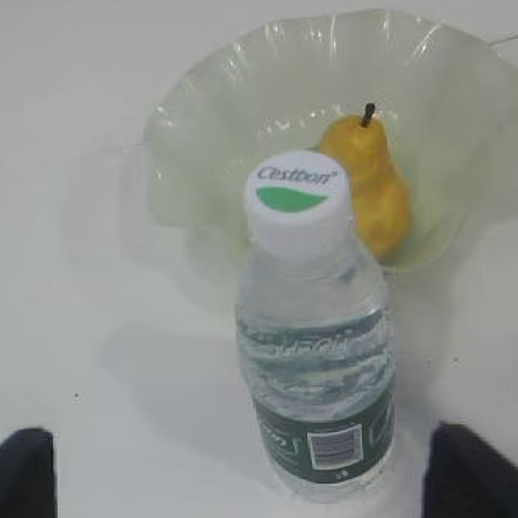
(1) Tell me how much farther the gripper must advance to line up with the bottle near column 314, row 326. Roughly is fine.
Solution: 5 in along the approach axis.
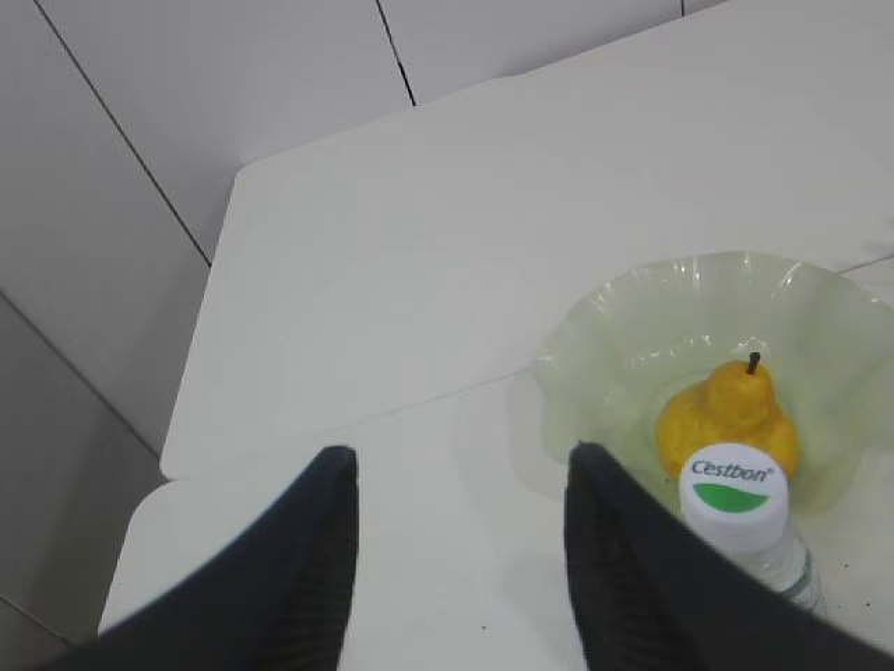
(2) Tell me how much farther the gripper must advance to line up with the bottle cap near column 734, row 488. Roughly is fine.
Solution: 3 in along the approach axis.
